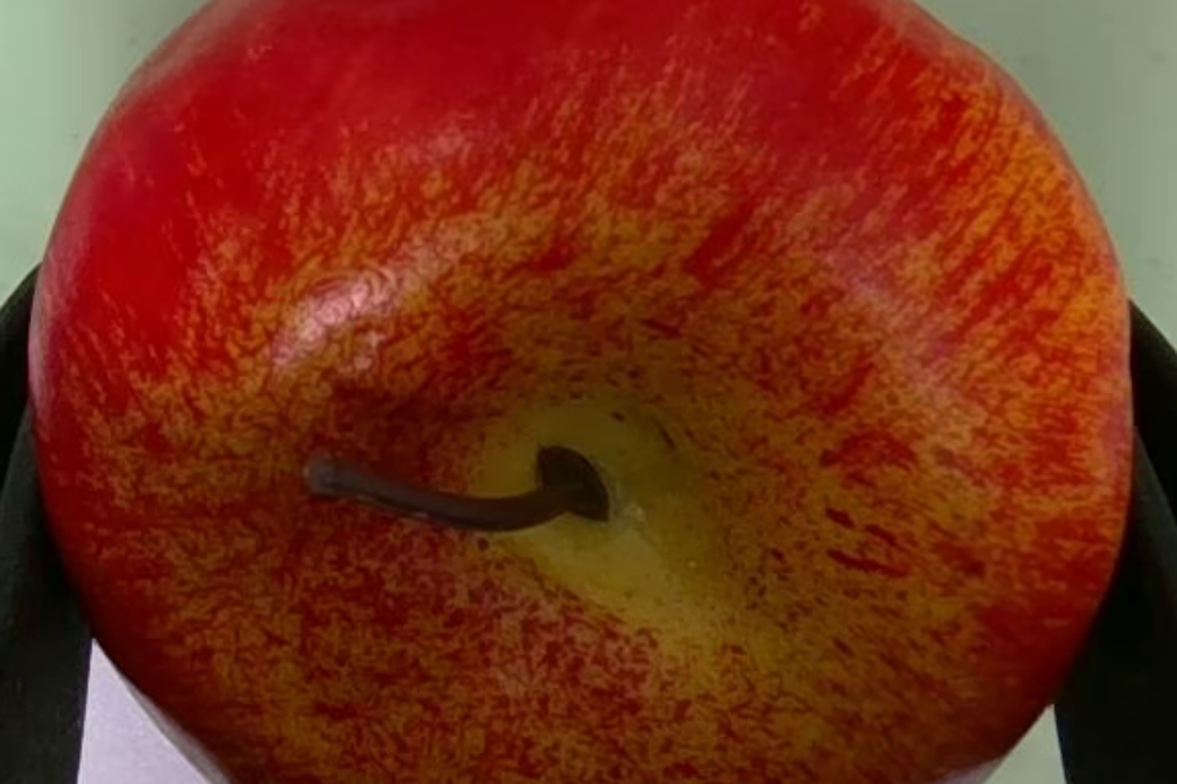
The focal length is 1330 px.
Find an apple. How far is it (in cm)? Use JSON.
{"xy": [578, 334], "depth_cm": 7.3}
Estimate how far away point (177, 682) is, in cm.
8.3
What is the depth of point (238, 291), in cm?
7.3
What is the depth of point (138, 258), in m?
0.076
